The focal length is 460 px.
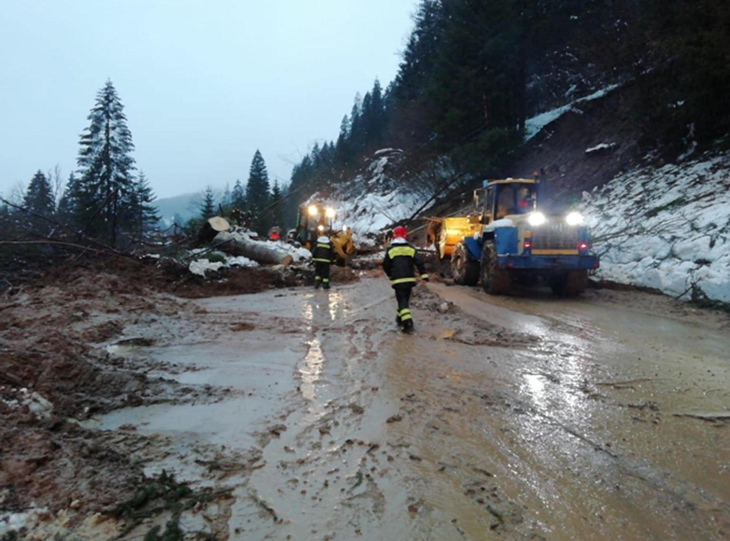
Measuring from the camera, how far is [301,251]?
16625 millimetres

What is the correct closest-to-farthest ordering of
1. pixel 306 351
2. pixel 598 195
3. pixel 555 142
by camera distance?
pixel 306 351, pixel 598 195, pixel 555 142

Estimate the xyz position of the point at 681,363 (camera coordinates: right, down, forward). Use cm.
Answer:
(367, 108, 537)

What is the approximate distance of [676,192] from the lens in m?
12.4

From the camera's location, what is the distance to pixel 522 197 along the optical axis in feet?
39.4

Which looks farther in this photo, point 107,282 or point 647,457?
point 107,282

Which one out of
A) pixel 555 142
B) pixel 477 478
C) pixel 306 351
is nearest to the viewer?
pixel 477 478

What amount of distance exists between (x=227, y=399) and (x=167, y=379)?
0.95 metres

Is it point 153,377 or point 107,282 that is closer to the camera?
point 153,377

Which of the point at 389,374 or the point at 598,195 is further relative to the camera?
the point at 598,195

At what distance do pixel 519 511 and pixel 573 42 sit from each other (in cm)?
2368

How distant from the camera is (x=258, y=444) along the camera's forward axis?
3488 mm

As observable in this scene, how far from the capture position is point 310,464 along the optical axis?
321cm

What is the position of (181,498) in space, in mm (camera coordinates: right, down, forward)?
(-1076, 1338, 2715)

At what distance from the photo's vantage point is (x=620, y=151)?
17609mm

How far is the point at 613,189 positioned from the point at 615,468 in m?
14.6

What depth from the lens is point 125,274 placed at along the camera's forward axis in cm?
1165

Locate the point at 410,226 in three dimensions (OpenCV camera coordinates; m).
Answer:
(2.84, -2.75, 29.08)

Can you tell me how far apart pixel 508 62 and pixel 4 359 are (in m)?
26.2

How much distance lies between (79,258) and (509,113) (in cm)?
2163

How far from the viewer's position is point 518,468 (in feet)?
10.3

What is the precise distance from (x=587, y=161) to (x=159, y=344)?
18.5m

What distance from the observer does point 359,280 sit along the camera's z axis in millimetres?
14250
